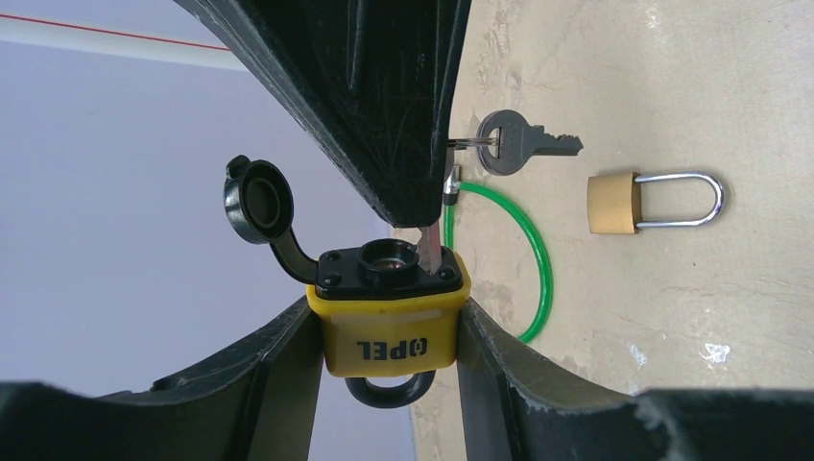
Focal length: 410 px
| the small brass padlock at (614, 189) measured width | 45 millimetres |
